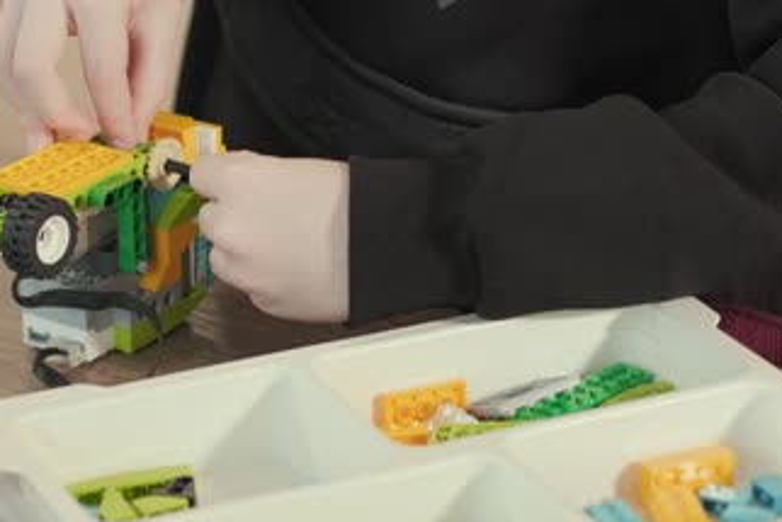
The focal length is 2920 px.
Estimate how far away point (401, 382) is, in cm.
103.1
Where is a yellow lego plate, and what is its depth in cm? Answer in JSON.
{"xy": [59, 168], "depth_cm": 107.1}
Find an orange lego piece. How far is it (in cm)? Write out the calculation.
Pixel: (686, 469)
Opposite edges: (637, 479), (734, 462)
Apparent span = √((734 - 637)² + (479 - 462)²) = 98 px
Actual span ≈ 3.3 cm
Depth = focal length · actual span / apparent span = 2920 · 3.3 / 98 = 98.3 cm
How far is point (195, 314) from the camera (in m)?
1.141
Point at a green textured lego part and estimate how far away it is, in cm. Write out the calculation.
Pixel: (588, 392)
Opposite edges: (518, 418), (647, 370)
Apparent span = √((647 - 518)² + (418 - 370)²) = 138 px
Actual span ≈ 4.8 cm
Depth = focal length · actual span / apparent span = 2920 · 4.8 / 138 = 101.6 cm
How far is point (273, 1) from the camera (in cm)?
127.3
